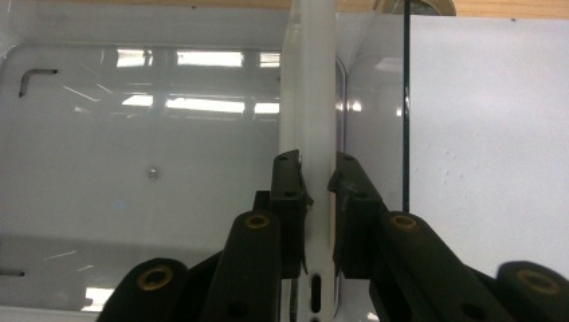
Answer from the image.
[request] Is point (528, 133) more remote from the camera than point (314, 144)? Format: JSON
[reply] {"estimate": true}
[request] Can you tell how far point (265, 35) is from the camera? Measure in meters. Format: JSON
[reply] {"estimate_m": 0.184}
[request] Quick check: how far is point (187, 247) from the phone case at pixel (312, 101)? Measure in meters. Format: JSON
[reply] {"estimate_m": 0.128}
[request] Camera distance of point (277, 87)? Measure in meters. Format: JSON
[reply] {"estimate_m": 0.180}
